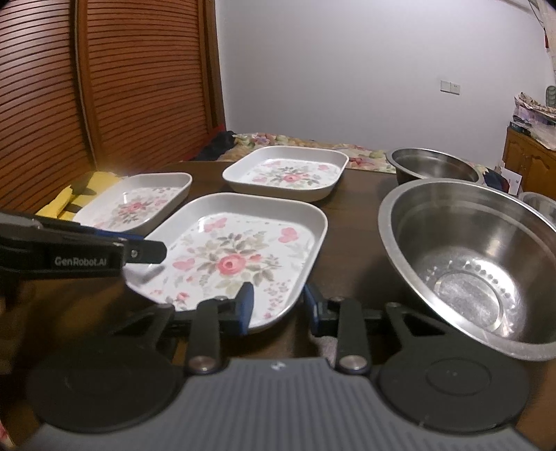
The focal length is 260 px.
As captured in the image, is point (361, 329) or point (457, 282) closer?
point (361, 329)

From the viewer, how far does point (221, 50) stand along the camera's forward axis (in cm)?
192.7

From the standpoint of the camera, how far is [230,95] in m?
2.16

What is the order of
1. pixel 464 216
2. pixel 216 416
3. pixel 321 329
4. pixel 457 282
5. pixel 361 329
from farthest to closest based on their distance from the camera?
pixel 464 216, pixel 457 282, pixel 321 329, pixel 361 329, pixel 216 416

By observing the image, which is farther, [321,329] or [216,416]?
[321,329]

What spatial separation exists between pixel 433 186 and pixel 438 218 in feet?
0.09

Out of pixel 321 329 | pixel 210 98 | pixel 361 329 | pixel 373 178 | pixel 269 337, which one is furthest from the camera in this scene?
pixel 210 98

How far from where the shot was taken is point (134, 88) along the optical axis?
750 mm

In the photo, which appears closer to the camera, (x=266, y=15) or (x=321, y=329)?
(x=321, y=329)

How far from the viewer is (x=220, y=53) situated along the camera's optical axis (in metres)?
1.94

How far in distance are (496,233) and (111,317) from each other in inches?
12.60

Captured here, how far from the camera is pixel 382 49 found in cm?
151.4

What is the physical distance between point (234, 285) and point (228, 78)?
2.43m

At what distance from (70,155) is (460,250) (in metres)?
0.96

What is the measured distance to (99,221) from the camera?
265 mm

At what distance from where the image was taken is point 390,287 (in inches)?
6.72

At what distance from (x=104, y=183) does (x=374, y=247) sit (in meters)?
0.71

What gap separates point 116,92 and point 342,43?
5.604ft

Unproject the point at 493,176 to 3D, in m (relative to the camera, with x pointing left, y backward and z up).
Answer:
(-1.087, -0.952, 0.263)

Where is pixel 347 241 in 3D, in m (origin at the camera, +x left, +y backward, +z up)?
(-0.058, -0.218, -0.012)

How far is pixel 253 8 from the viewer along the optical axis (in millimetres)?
1605

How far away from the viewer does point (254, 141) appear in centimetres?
133.0

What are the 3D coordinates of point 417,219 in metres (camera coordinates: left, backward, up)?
(-0.106, -0.179, 0.007)
